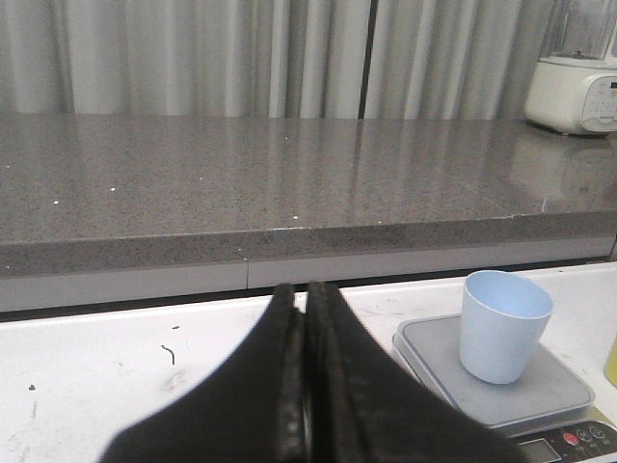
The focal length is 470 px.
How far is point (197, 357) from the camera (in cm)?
49.7
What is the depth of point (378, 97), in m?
1.24
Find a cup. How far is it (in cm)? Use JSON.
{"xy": [502, 327], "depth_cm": 39.9}
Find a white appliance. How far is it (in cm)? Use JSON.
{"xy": [573, 91], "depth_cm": 115.0}
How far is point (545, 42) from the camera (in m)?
1.33
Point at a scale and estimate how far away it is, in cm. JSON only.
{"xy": [545, 410], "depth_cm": 41.3}
